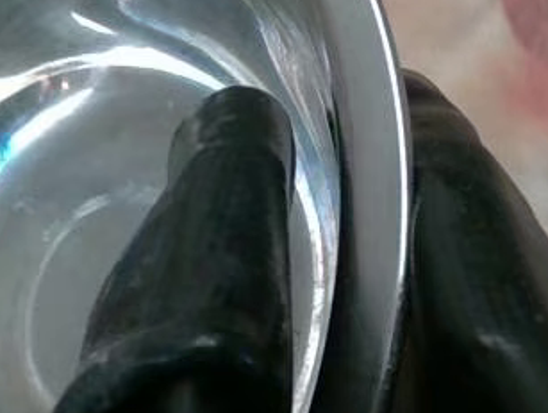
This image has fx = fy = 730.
the spot at [38, 235] z-depth (inches) = 5.7
closer to viewer the spot at [43, 136] vs the spot at [527, 140] = spot at [527, 140]
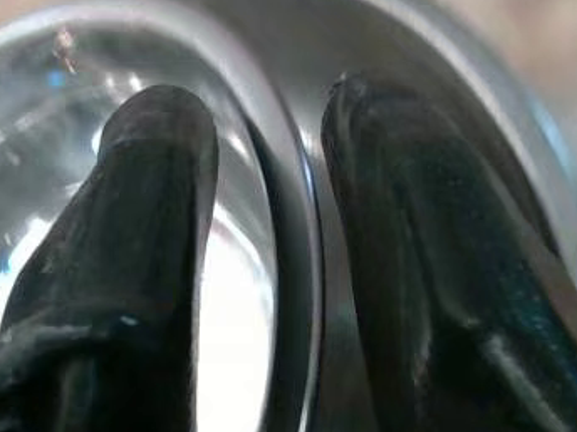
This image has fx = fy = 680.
the spot at [542, 196] z-depth (inches) = 4.5
closer to viewer the spot at [165, 183] vs the spot at [302, 211] = spot at [165, 183]
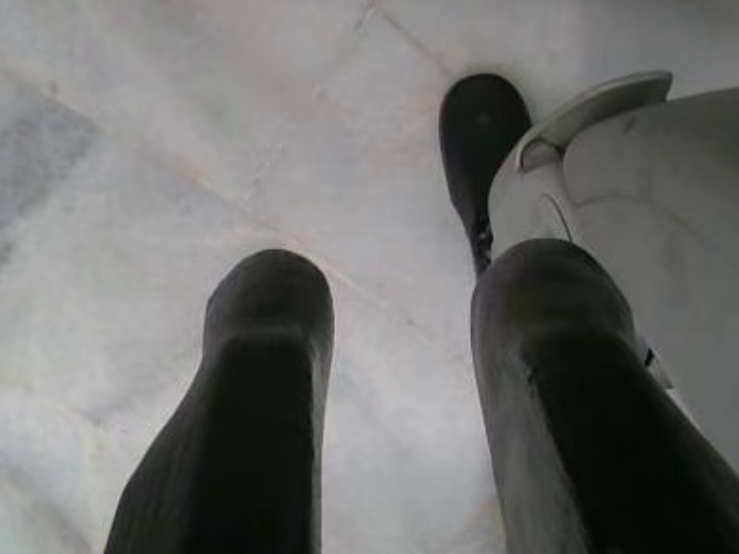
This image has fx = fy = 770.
the spot at [99, 190] z-depth (inches) = 23.5
closer to viewer the spot at [535, 29] vs the spot at [19, 469] = spot at [535, 29]
